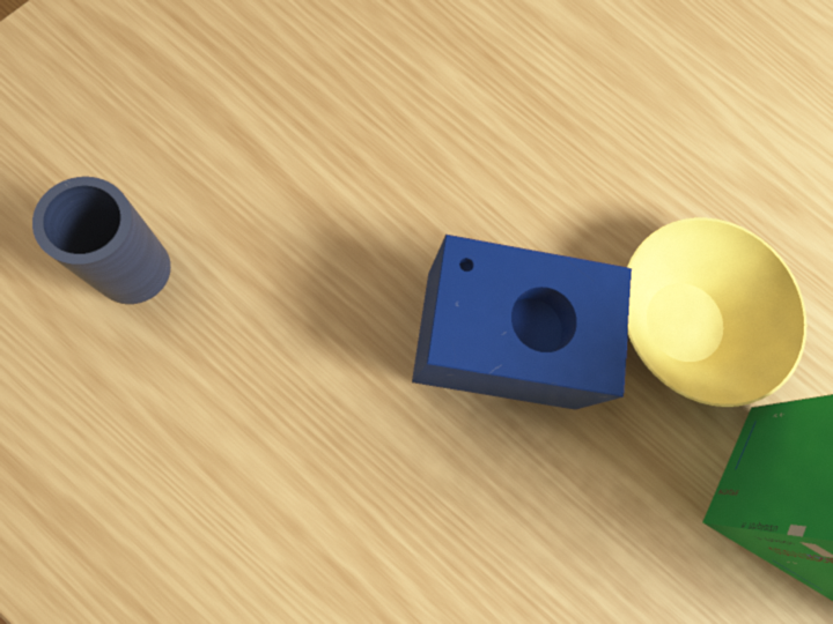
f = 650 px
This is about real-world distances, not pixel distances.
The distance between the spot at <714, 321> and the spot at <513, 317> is 12.7 centimetres.
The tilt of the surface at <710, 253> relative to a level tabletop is 47°.
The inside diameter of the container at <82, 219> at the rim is 3.0 centimetres.
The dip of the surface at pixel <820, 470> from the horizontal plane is 90°.
